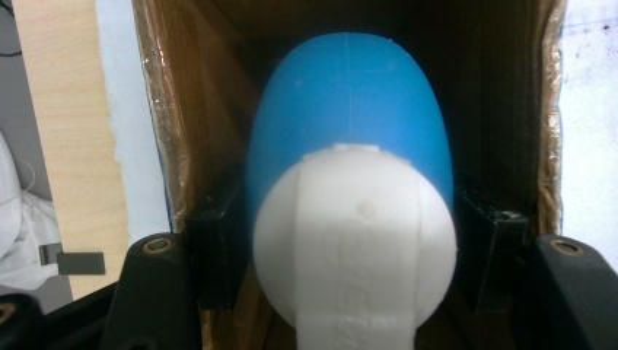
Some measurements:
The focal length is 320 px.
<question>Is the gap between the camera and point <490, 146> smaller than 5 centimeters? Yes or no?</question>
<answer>No.</answer>
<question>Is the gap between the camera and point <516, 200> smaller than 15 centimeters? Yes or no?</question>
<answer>Yes.</answer>
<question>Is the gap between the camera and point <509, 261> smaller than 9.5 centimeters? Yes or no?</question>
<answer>Yes.</answer>
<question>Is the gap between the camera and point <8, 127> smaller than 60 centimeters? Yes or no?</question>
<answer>No.</answer>
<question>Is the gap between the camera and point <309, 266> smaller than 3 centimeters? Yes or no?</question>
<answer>No.</answer>
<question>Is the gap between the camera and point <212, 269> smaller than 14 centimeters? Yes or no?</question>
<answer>Yes.</answer>
